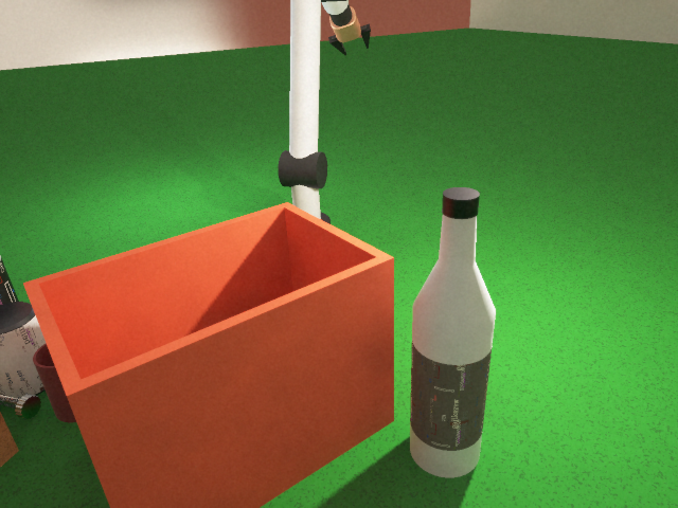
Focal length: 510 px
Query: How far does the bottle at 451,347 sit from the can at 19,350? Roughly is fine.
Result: 53cm
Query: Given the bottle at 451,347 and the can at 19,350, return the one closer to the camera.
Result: the bottle
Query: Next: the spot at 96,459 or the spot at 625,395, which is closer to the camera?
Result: the spot at 96,459
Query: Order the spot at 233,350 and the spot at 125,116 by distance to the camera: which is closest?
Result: the spot at 233,350
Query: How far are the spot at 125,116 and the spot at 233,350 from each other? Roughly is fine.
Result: 212cm
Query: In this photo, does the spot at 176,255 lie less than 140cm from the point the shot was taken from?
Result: yes
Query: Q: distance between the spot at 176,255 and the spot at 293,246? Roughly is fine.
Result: 15cm
